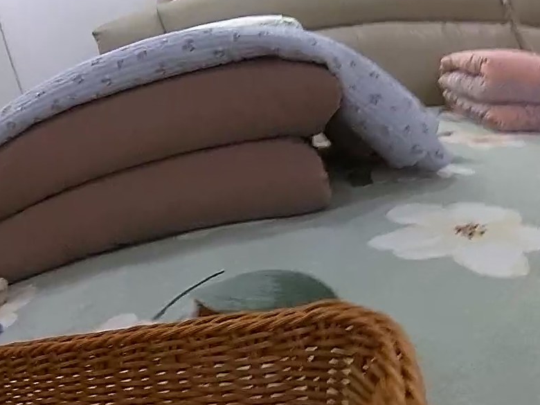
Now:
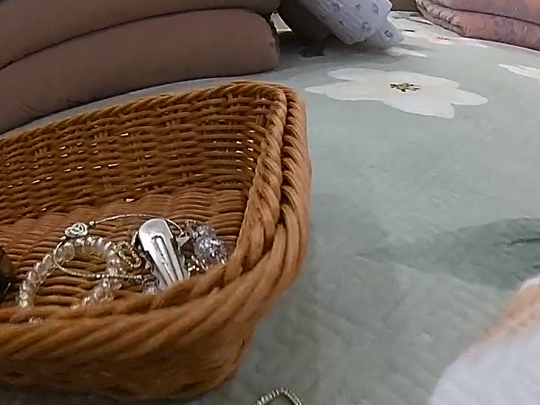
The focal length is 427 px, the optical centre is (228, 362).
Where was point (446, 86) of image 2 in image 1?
[509, 222]
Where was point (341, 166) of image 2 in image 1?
[432, 379]
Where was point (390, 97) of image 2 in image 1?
[459, 250]
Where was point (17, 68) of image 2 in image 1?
[56, 203]
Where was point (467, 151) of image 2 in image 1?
out of view
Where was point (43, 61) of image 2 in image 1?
[84, 197]
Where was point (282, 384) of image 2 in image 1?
out of view
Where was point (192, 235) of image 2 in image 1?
out of view
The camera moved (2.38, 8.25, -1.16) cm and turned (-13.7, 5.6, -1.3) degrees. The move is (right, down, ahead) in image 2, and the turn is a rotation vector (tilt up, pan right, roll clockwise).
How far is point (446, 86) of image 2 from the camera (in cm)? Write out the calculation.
Same point in image 1: (509, 222)
Lens distortion: too large to triangulate
Estimated depth ~ 36.1 cm
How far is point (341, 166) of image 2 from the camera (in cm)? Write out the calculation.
Same point in image 1: (432, 379)
Lens distortion: too large to triangulate
Estimated depth ~ 24.5 cm
